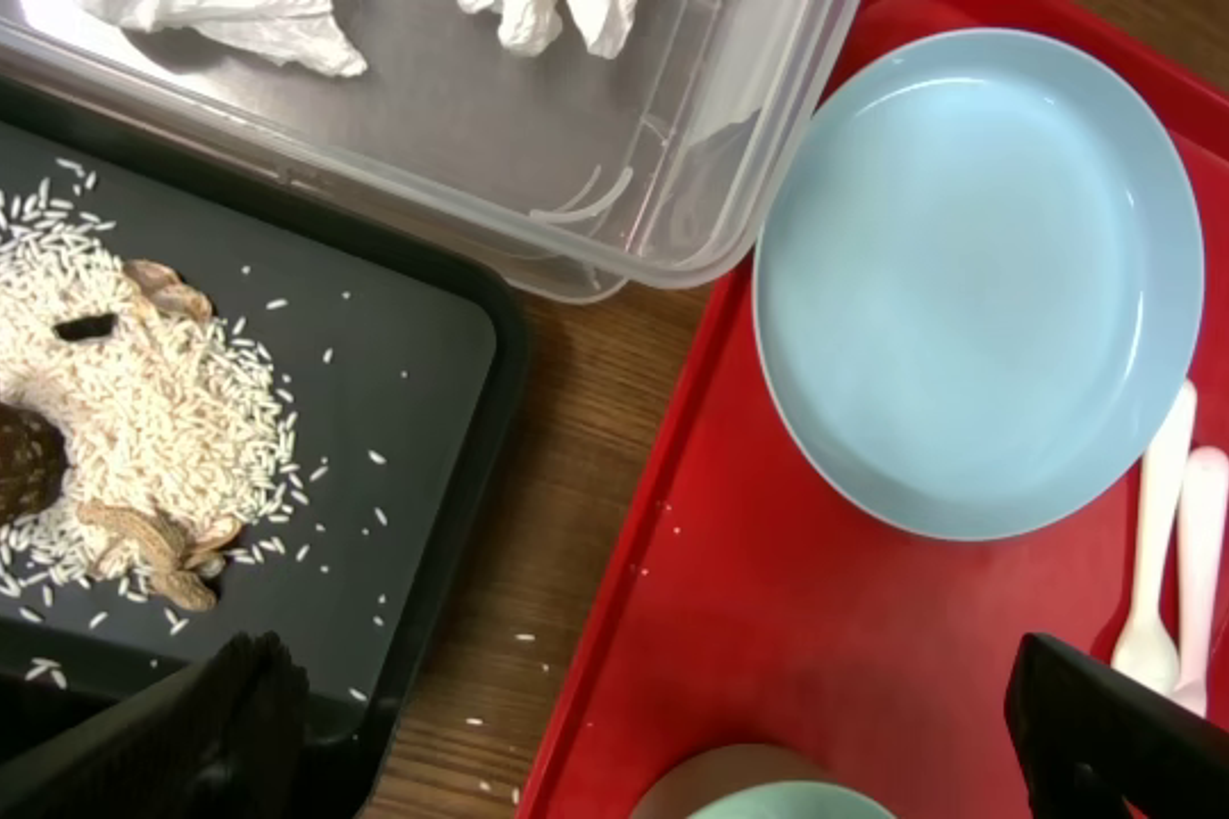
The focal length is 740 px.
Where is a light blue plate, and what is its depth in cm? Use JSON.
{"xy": [982, 246], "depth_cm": 28.6}
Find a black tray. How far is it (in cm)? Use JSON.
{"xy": [431, 321], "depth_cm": 24.9}
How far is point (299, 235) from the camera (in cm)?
23.7
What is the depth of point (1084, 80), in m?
0.275
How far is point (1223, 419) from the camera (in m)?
0.319
